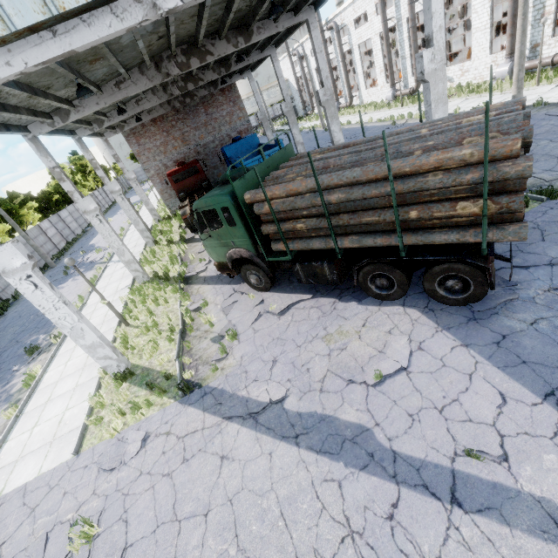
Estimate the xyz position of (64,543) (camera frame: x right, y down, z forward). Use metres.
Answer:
(-4.14, 5.12, 5.40)

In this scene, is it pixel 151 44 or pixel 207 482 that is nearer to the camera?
pixel 207 482

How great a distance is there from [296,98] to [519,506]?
6861 centimetres

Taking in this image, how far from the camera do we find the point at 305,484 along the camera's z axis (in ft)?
15.6

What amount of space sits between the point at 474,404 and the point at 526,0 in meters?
18.8

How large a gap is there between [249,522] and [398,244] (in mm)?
5844

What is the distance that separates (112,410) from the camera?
7.52 m

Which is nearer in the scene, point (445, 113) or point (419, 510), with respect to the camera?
point (419, 510)

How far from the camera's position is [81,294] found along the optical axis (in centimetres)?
1759

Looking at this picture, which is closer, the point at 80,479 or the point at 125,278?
the point at 80,479

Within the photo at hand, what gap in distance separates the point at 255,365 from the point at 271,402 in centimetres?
127

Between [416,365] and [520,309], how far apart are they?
255 centimetres

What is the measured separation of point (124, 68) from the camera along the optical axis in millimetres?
10477

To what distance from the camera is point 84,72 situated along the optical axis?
9.36 m

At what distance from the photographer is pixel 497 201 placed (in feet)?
15.2

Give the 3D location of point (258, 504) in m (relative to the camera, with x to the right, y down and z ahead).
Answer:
(-0.35, 3.86, 4.77)

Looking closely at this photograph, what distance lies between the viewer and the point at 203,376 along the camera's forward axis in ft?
25.4

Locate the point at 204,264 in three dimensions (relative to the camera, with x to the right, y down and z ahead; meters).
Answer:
(-3.75, -0.72, 14.03)

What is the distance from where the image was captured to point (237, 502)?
4914 mm

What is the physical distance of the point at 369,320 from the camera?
718 cm

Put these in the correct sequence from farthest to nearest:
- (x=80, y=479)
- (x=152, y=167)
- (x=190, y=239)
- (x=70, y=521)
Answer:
1. (x=152, y=167)
2. (x=190, y=239)
3. (x=80, y=479)
4. (x=70, y=521)

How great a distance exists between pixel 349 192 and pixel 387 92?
1414 inches

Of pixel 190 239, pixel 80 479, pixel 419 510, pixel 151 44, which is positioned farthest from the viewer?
pixel 190 239
